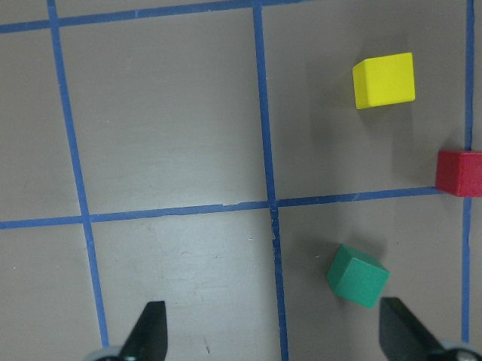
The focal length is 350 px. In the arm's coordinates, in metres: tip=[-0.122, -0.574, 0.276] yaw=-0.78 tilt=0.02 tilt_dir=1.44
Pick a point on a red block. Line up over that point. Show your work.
Red block: at (459, 167)
Where the gripper would land: (258, 206)
Offset right in the picture ≈ 0.219 m
Offset up in the picture ≈ 0.047 m
Picture right, in the arm's axes = (cos(yaw), sin(yaw)) = (cos(-0.78), sin(-0.78)) = (0.711, -0.703)
Picture up, in the arm's axes = (-sin(yaw), cos(yaw)) = (0.703, 0.711)
Move = offset right × picture right + offset up × picture up = 0.219 × (0.711, -0.703) + 0.047 × (0.703, 0.711) = (0.189, -0.121) m
Target = tip + move = (-0.122, -0.574) + (0.189, -0.121) = (0.067, -0.695) m
Length of the move = √(0.189² + (-0.121)²) = 0.224 m
Lined up before the move (within 0.02 m)? 0.224 ≥ 0.02, so no
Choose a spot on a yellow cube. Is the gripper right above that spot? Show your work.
Yellow cube: at (384, 82)
Where the gripper would land: (258, 206)
Offset right in the picture ≈ 0.134 m
Offset up in the picture ≈ 0.138 m
Picture right, in the arm's axes = (cos(yaw), sin(yaw)) = (cos(-0.78), sin(-0.78)) = (0.711, -0.703)
Picture up, in the arm's axes = (-sin(yaw), cos(yaw)) = (0.703, 0.711)
Move = offset right × picture right + offset up × picture up = 0.134 × (0.711, -0.703) + 0.138 × (0.703, 0.711) = (0.192, 0.004) m
Target = tip + move = (-0.122, -0.574) + (0.192, 0.004) = (0.070, -0.570) m
Length of the move = √(0.192² + 0.004²) = 0.192 m
Lined up (within 0.02 m)? 0.192 ≥ 0.02, so no
